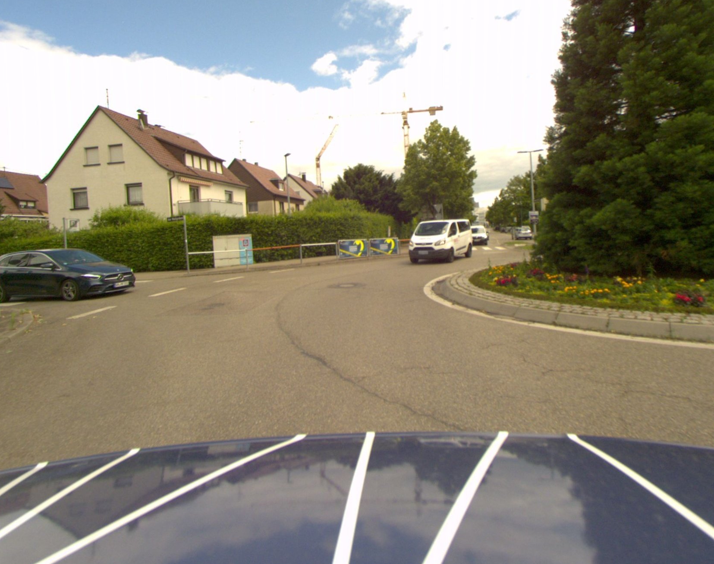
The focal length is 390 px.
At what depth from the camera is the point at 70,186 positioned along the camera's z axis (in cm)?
2749

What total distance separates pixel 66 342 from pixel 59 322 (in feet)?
8.55

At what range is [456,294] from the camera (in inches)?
375

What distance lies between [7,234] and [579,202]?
92.3ft

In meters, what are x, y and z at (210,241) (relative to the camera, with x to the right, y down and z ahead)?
(-7.52, -2.16, 20.48)

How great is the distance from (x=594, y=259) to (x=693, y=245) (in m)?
1.79

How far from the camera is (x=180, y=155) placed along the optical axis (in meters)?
28.7

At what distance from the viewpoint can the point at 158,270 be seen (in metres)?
20.8

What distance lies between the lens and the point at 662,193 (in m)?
8.74

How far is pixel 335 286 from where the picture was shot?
12622 millimetres

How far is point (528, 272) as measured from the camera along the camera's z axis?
10.6 meters

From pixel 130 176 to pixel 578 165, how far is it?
27.3m

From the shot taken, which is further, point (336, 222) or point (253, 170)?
point (253, 170)

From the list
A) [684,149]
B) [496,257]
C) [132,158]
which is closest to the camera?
[684,149]

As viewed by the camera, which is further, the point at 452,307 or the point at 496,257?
the point at 496,257

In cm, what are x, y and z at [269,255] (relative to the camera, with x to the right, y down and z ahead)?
(-485, -156, 2211)

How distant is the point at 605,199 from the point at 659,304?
9.64ft

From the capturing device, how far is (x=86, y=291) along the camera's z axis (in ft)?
37.4

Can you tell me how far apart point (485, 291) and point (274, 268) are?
12269 mm

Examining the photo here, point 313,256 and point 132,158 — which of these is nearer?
point 313,256

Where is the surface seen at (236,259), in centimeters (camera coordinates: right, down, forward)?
(-636, -130, 2114)

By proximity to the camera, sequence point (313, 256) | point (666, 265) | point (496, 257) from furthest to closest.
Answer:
point (313, 256), point (496, 257), point (666, 265)

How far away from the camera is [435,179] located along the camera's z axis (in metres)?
33.1
